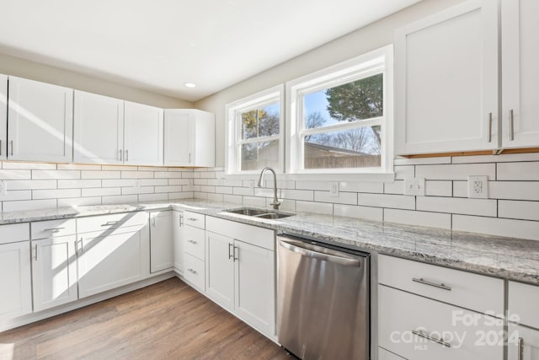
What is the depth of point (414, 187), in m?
1.65
